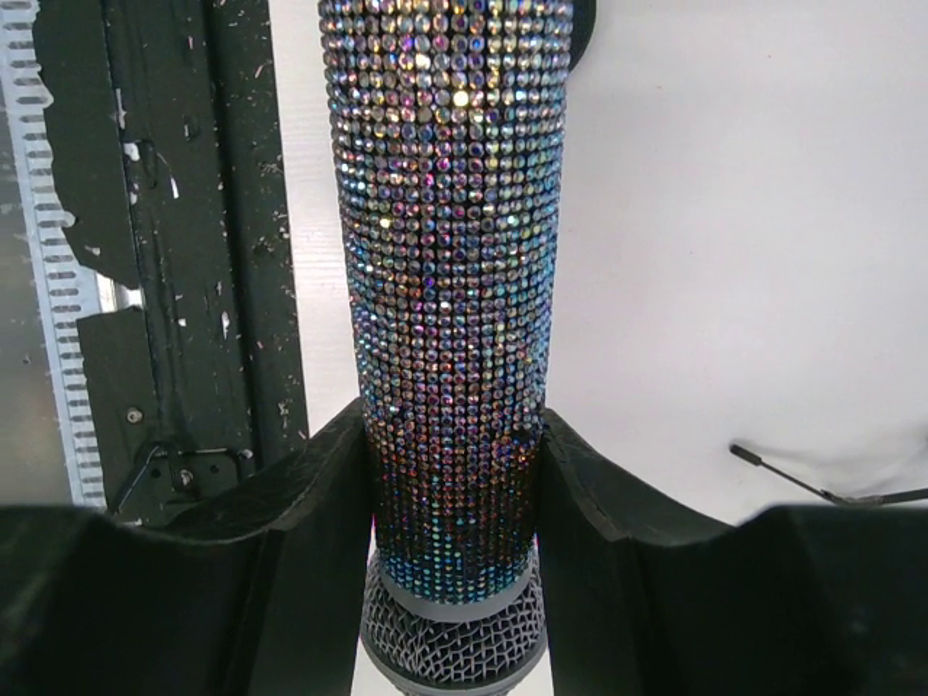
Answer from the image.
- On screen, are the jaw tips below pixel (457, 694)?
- no
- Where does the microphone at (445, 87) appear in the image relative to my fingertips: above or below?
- above
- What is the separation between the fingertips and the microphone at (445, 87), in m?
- roughly 0.092 m
